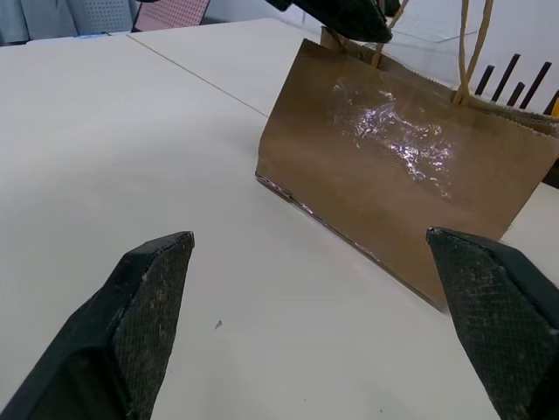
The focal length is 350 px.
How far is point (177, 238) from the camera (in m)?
0.09
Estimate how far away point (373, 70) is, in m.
0.25
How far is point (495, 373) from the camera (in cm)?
7.2
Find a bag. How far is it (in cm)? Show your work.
Location: (393, 167)
Edge pixels: (292, 66), (511, 223)
Size in pixels = √((511 - 292)² + (223 - 66)²) = 269 px
Real size ≈ 19.2 cm
Depth = focal length × real size / size in pixels = 350 × 19.2 / 269 = 25.0 cm
